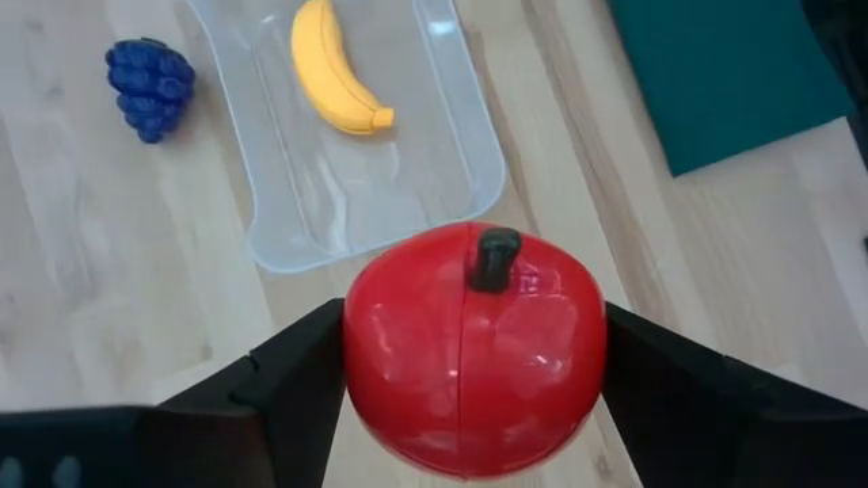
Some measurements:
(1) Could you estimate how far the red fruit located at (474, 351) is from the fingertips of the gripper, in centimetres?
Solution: Something like 3.3 cm.
